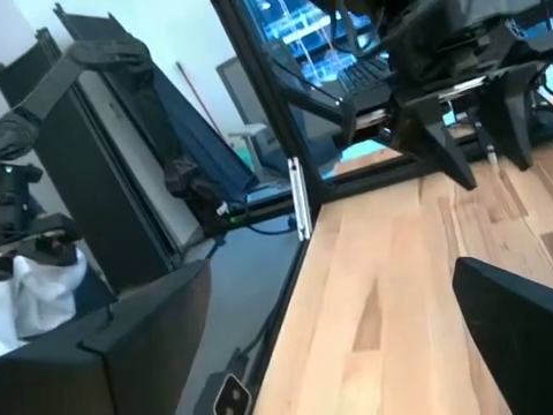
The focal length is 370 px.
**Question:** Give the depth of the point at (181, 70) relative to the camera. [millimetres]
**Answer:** 3489 mm

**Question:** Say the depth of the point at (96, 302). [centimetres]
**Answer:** 226.1 cm

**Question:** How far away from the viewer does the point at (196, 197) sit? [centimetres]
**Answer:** 79.2 cm

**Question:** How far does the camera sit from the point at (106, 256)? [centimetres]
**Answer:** 302.5 cm

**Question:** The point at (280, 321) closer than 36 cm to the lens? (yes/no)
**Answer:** No

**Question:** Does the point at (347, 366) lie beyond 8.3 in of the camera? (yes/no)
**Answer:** Yes

